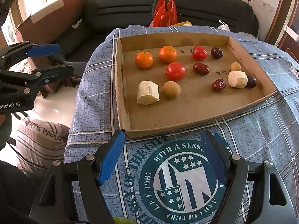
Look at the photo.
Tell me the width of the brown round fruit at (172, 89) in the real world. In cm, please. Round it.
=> 3 cm.
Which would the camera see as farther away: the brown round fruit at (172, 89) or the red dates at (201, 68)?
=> The red dates.
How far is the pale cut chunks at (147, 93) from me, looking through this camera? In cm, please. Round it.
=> 17 cm.
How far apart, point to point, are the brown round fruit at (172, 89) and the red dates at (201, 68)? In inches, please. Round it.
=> 3 in.
